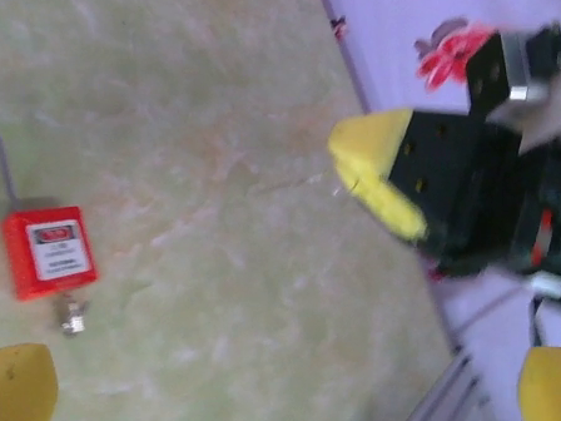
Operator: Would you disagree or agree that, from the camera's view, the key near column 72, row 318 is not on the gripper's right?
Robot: Agree
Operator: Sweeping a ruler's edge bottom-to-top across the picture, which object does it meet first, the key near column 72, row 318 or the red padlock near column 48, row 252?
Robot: The key
